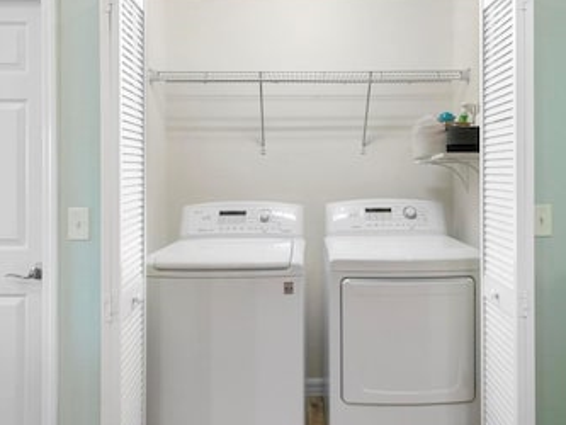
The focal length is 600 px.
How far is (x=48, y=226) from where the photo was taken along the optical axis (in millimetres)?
2174

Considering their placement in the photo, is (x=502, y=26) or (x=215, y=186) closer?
(x=502, y=26)

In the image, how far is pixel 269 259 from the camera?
7.96 feet

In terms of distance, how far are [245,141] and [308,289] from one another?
93 cm

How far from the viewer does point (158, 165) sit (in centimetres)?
320

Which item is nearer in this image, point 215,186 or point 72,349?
point 72,349

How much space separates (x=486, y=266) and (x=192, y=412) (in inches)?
50.6

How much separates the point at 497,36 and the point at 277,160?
1.67 meters

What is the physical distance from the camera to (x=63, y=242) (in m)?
2.20

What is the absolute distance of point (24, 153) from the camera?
90.4 inches

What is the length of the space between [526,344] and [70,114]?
1.74m

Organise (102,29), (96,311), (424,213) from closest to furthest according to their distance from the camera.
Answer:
(102,29)
(96,311)
(424,213)

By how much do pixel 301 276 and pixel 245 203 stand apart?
812mm

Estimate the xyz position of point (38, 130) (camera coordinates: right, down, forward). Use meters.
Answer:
(-0.92, -0.31, 2.28)

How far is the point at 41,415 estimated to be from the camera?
2.27 meters

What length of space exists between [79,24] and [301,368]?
5.12ft

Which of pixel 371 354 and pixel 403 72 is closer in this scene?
pixel 371 354

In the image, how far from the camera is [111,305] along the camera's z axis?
188 centimetres

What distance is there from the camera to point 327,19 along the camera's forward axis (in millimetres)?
3414

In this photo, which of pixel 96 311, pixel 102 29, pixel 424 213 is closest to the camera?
pixel 102 29

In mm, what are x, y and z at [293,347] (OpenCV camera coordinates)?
(44, 542, 2434)

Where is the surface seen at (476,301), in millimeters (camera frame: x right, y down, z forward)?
(810, 371, 2479)

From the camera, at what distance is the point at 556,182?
215 cm
